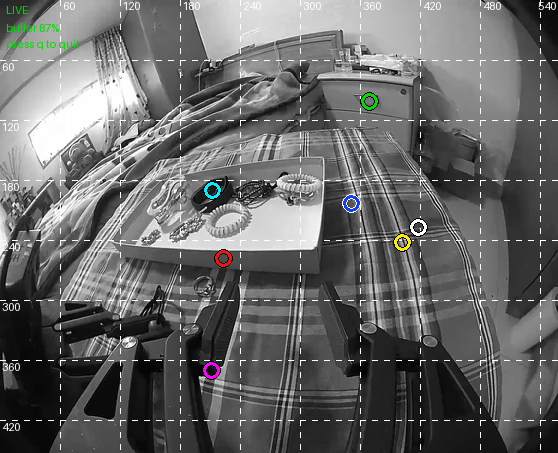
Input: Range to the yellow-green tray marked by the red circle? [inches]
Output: 7.3 inches
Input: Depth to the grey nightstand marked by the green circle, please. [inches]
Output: 26.4 inches
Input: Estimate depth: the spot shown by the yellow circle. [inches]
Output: 7.1 inches
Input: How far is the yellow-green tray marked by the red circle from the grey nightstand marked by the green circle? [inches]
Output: 32.9 inches
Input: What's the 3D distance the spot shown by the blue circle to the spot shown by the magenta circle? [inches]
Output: 8.3 inches
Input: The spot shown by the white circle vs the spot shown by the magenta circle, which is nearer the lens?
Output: The spot shown by the magenta circle
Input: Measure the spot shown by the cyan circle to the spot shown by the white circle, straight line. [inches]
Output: 10.8 inches
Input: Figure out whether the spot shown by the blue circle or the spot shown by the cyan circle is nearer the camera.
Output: The spot shown by the blue circle
